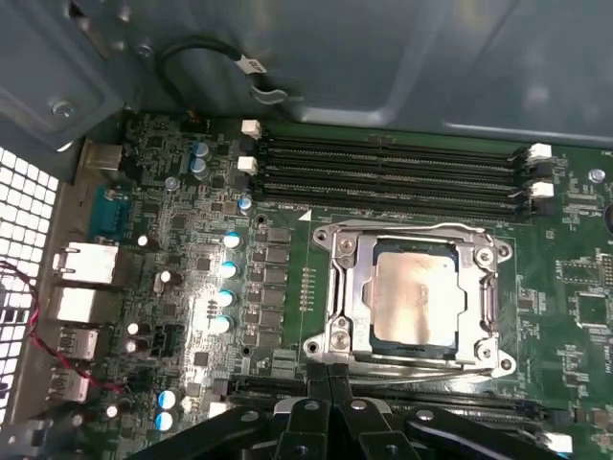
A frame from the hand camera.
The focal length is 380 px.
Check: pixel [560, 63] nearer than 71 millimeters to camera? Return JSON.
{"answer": false}
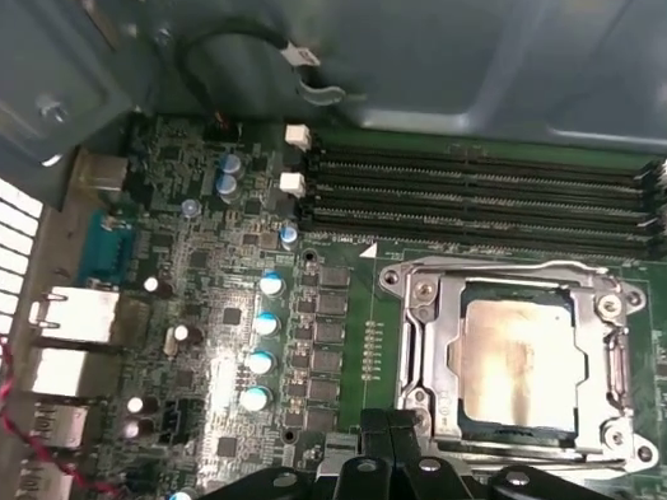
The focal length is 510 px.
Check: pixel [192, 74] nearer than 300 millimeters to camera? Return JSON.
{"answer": true}
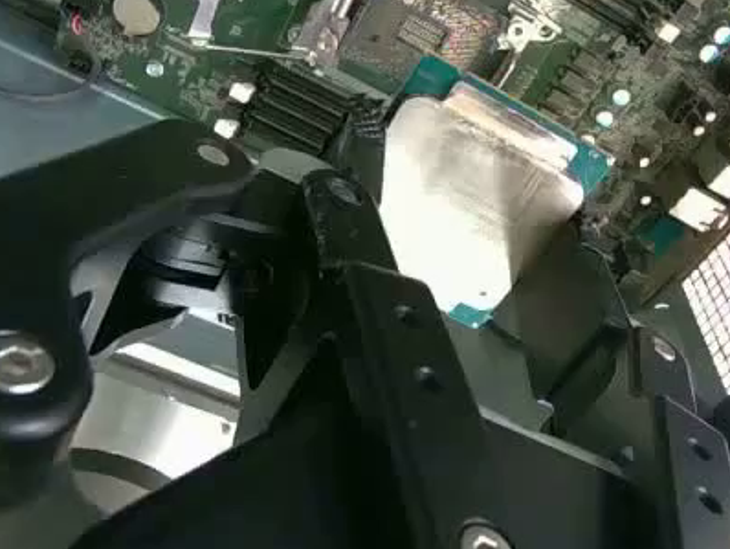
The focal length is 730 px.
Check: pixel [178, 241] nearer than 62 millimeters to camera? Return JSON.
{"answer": false}
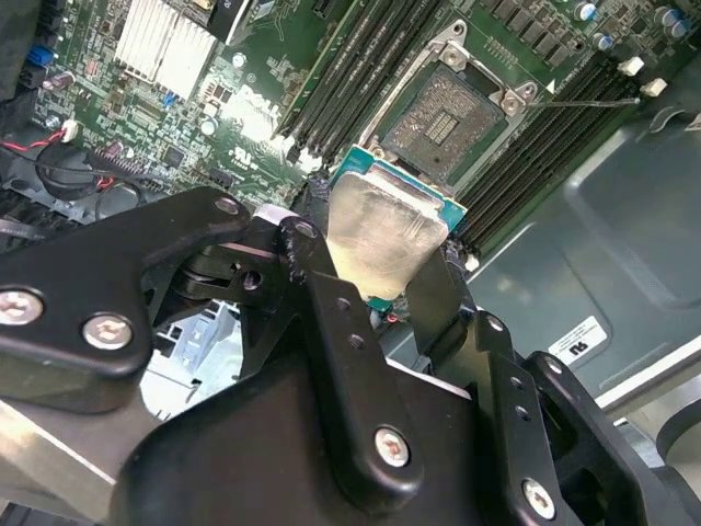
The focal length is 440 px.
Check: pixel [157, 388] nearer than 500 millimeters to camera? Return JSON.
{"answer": true}
